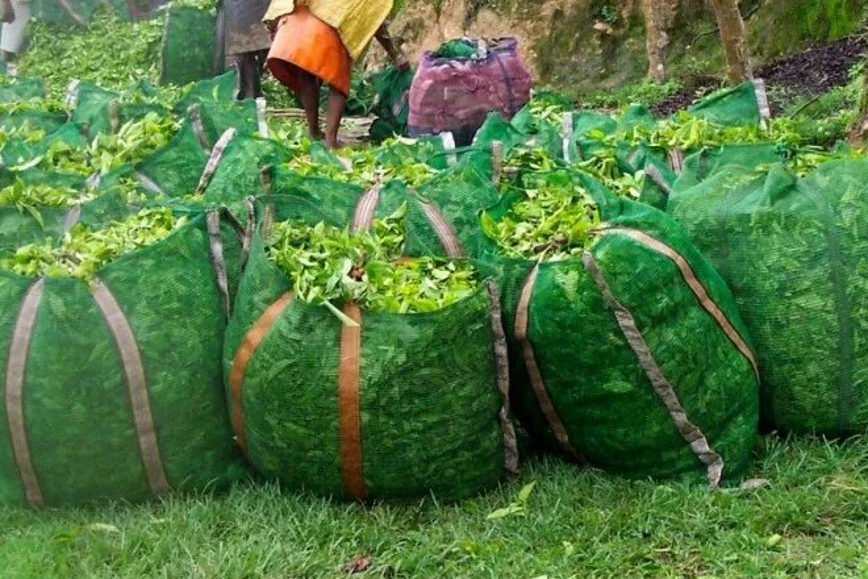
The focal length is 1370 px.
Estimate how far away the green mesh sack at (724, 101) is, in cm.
541.8
